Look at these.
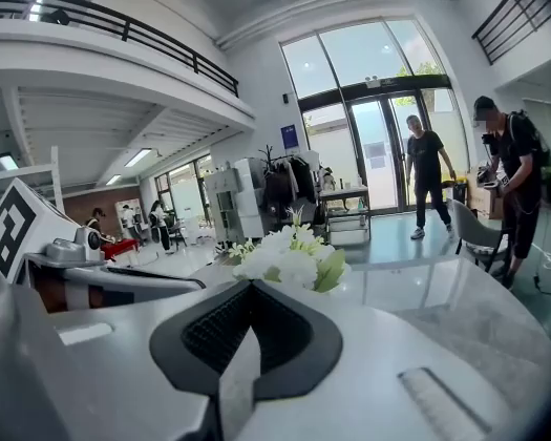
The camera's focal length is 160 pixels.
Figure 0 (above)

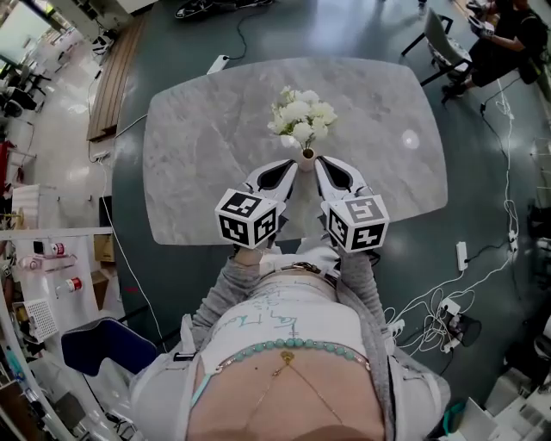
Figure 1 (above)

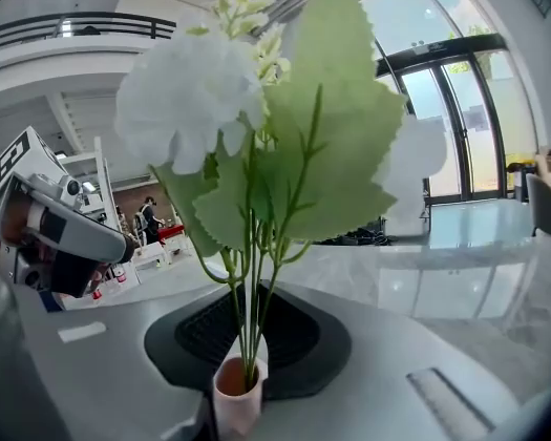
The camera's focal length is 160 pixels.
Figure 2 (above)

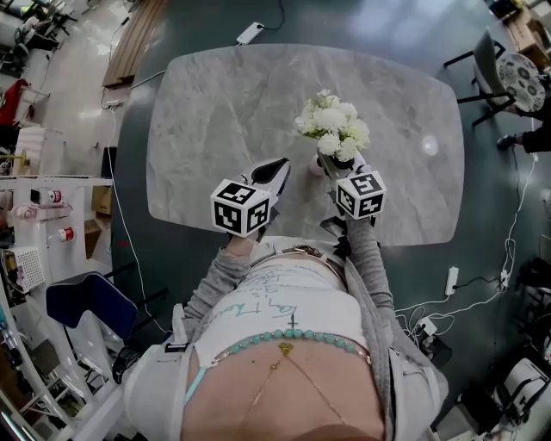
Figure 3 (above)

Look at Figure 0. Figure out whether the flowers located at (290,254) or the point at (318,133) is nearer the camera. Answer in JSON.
{"result": "flowers located at (290,254)"}

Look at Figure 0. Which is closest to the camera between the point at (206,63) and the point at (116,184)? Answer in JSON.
{"result": "point at (206,63)"}

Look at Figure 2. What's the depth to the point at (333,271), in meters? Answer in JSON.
{"result_m": 0.37}

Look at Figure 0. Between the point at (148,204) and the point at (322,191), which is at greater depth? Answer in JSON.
{"result": "point at (148,204)"}

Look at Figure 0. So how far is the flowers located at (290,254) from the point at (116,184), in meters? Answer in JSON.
{"result_m": 6.25}

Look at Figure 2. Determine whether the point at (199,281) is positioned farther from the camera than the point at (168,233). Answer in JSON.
{"result": false}

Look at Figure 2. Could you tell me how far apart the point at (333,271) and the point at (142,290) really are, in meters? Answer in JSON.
{"result_m": 0.59}

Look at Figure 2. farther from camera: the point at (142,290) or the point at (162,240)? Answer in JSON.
{"result": "point at (162,240)"}

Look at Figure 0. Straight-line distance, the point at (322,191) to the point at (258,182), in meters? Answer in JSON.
{"result_m": 1.37}

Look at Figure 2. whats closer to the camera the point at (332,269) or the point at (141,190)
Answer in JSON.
{"result": "point at (332,269)"}

